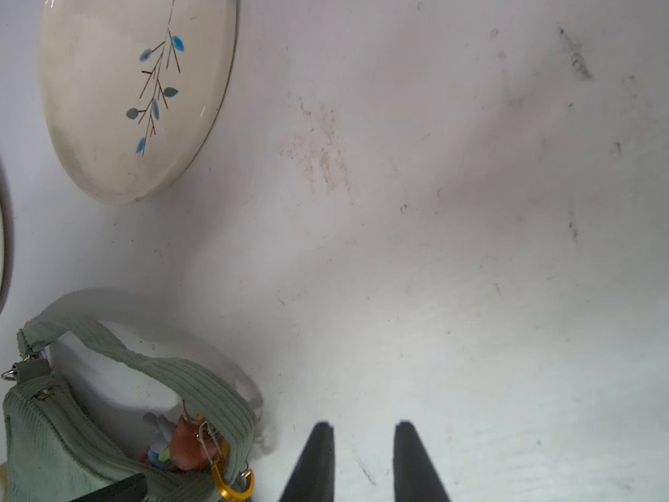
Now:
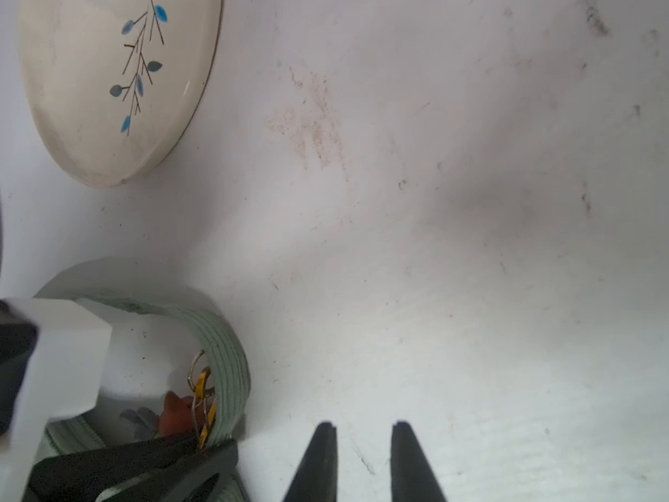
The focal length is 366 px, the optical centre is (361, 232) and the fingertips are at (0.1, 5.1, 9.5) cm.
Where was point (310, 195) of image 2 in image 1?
[316, 217]
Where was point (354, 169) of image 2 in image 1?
[359, 193]
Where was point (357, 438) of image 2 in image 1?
[359, 449]
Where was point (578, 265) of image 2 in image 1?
[566, 286]
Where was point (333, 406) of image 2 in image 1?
[336, 418]
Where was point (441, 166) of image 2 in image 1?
[440, 192]
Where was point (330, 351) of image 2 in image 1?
[333, 365]
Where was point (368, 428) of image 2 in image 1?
[370, 440]
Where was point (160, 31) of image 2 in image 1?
[177, 59]
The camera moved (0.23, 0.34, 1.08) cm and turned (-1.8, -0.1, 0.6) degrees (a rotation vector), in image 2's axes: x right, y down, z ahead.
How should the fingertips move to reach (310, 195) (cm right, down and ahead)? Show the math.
Same point in image 1: (316, 217)
Lens distortion: small, but non-square pixels can throw off triangulation
Depth: about 17.8 cm
Right of the camera = (x - centre x) * depth / focal length = (310 - 361) * 17.8 / 366 = -2.5 cm
Down from the camera = (y - centre y) * depth / focal length = (195 - 232) * 17.8 / 366 = -1.8 cm
Offset = (right, down, depth) - fingertips = (-2.5, -1.8, 17.8) - (0.1, 5.1, 9.5) = (-2.6, -6.9, 8.3) cm
Between the fingers? no
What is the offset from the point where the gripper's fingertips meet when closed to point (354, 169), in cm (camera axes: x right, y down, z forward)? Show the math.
Same point in image 1: (359, 193)
Lens distortion: small, but non-square pixels can throw off triangulation
Depth: about 16.6 cm
Right of the camera: about -0.3 cm
Down from the camera: about -2.6 cm
Offset = (right, down, depth) - fingertips = (-0.3, -2.6, 16.6) - (0.1, 5.1, 9.5) = (-0.4, -7.7, 7.1) cm
Between the fingers? no
